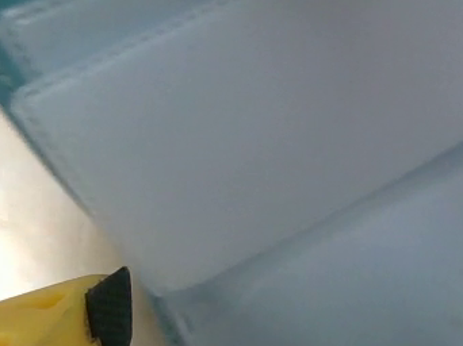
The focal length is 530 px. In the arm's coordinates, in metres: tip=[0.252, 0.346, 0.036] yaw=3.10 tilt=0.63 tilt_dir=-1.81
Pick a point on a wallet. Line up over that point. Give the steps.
Wallet: at (316, 161)
Where the gripper would land: (293, 280)
Error right in the image ≈ 0.001 m
Error up in the image ≈ 0.025 m
Image right, in the arm's axes = (cos(yaw), sin(yaw)) = (cos(3.10), sin(3.10)) = (-0.999, 0.042)
Image up, in the arm's axes = (-sin(yaw), cos(yaw)) = (-0.042, -0.999)
Move = error right * image right + error up * image up = 0.001 * (-0.999, 0.042) + 0.025 * (-0.042, -0.999) = (-0.002, -0.025) m
New position = tip + move = (0.252, 0.346) + (-0.002, -0.025) = (0.250, 0.321) m
Length of the move = sqrt((-0.002)^2 + (-0.025)^2) = 0.025 m
Lined up to begin with (within 0.02 m)? 0.025 >= 0.02, so no
